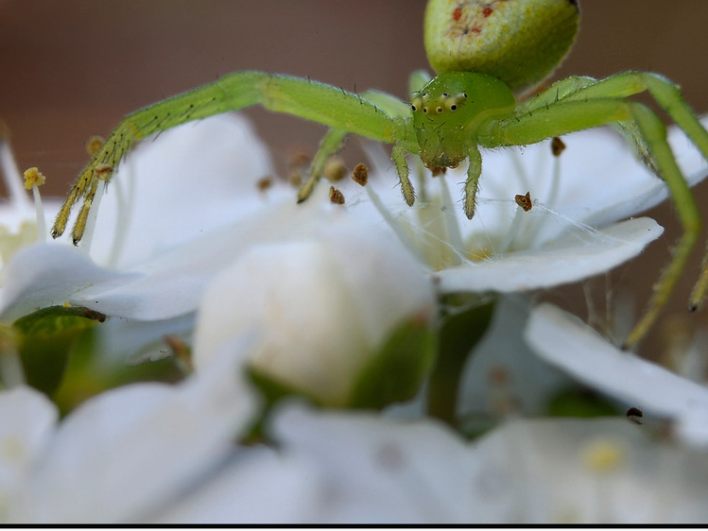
the green spider at (x=468, y=107) observed depth:
2.8 centimetres
